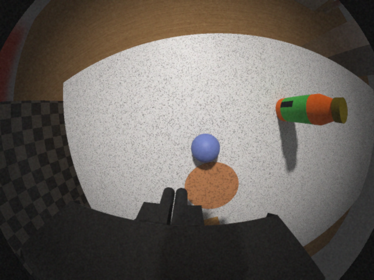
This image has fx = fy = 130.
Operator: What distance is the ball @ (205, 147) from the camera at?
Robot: Looks like 16.6 centimeters.
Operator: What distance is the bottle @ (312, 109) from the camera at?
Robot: Looks like 10.3 centimeters.
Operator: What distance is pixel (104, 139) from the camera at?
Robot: Looks like 21.5 centimeters.
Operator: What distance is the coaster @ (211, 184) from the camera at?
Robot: Looks like 21.7 centimeters.
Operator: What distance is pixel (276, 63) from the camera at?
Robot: Looks like 17.3 centimeters.
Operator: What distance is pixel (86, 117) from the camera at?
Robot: Looks like 20.9 centimeters.
